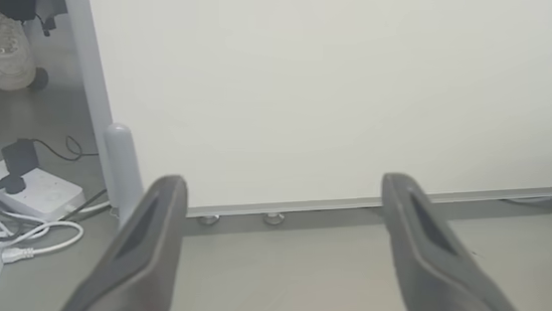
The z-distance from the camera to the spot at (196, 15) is 65.8 centimetres.
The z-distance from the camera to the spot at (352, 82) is 72.9 centimetres.
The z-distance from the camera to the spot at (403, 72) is 72.8 centimetres.
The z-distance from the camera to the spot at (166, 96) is 72.1 centimetres.
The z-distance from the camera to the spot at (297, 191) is 83.8 centimetres.
